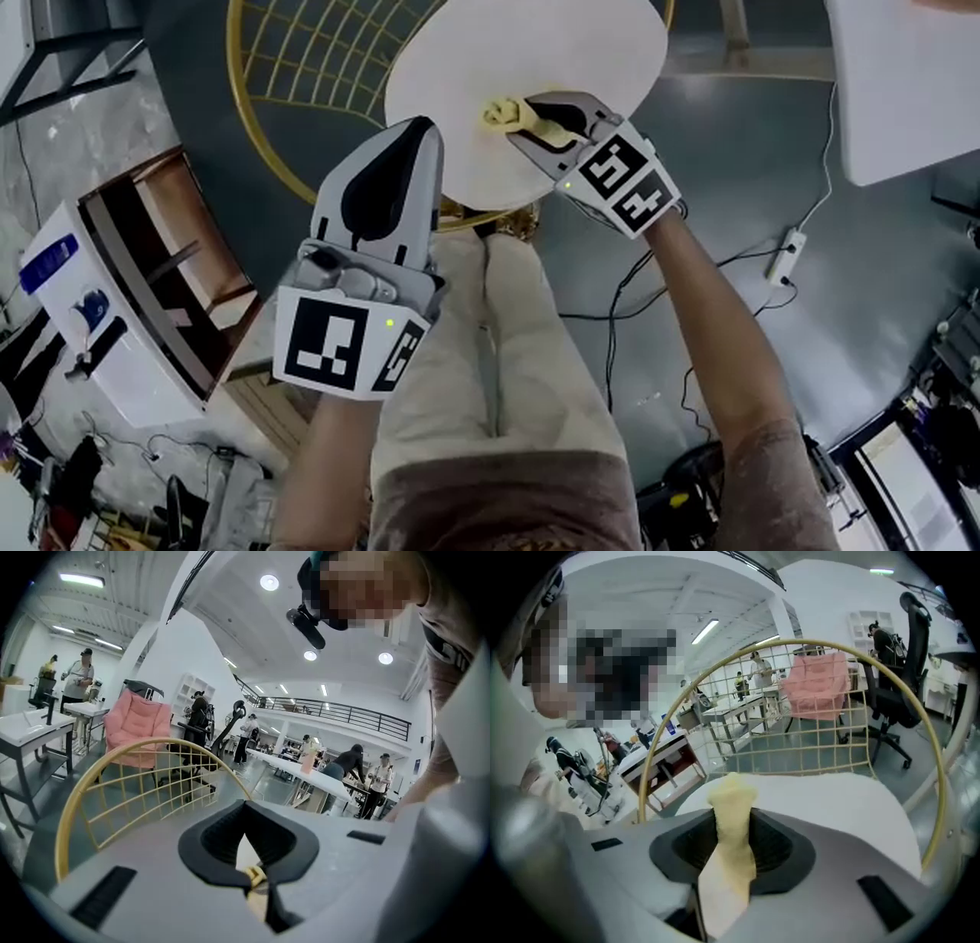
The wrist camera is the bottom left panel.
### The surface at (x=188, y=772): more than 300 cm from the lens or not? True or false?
false

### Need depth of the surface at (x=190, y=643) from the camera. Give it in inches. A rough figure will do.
The camera is 92 in from the surface at (x=190, y=643).

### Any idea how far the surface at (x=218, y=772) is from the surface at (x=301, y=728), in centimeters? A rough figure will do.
Just about 478 cm.

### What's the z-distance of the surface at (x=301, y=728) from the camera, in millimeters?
5314 mm.

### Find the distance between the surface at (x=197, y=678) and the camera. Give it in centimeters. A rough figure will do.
It's 274 cm away.

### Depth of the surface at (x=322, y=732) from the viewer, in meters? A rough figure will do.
About 4.77 m from the camera.

